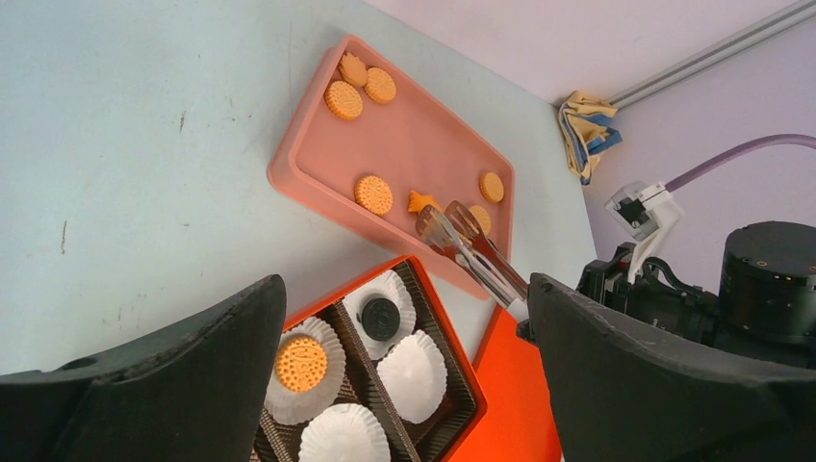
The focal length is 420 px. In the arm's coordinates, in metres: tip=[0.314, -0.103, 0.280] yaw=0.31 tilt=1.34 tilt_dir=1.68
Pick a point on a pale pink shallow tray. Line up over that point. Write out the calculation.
Pale pink shallow tray: pixel (406, 143)
Where the gripper would land: (202, 350)
Error right in the image ≈ 0.204 m
Error up in the image ≈ 0.278 m
Image right, in the arm's axes = (cos(yaw), sin(yaw)) = (cos(0.31), sin(0.31)) = (0.952, 0.305)
Image up, in the arm's axes = (-sin(yaw), cos(yaw)) = (-0.305, 0.952)
Move = error right × image right + error up × image up = 0.204 × (0.952, 0.305) + 0.278 × (-0.305, 0.952) = (0.109, 0.327) m
Goal = tip + move = (0.314, -0.103) + (0.109, 0.327) = (0.423, 0.224) m
Distance to move = √(0.109² + 0.327²) = 0.345 m
Lined up already (within 0.02 m)? 0.345 ≥ 0.02, so no
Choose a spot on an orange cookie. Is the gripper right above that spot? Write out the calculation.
Orange cookie: pixel (344, 101)
Where the gripper would land: (202, 350)
Error right in the image ≈ 0.099 m
Error up in the image ≈ 0.285 m
Image right, in the arm's axes = (cos(yaw), sin(yaw)) = (cos(0.31), sin(0.31)) = (0.952, 0.305)
Image up, in the arm's axes = (-sin(yaw), cos(yaw)) = (-0.305, 0.952)
Move = error right × image right + error up × image up = 0.099 × (0.952, 0.305) + 0.285 × (-0.305, 0.952) = (0.007, 0.302) m
Goal = tip + move = (0.314, -0.103) + (0.007, 0.302) = (0.321, 0.199) m
Distance to move = √(0.007² + 0.302²) = 0.302 m
Lined up (within 0.02 m)? 0.302 ≥ 0.02, so no
